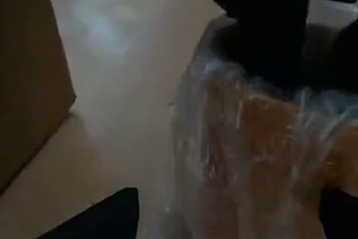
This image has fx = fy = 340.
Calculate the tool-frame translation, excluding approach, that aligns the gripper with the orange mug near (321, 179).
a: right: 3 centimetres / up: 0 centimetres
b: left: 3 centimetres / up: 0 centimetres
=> a: right: 3 centimetres / up: 0 centimetres
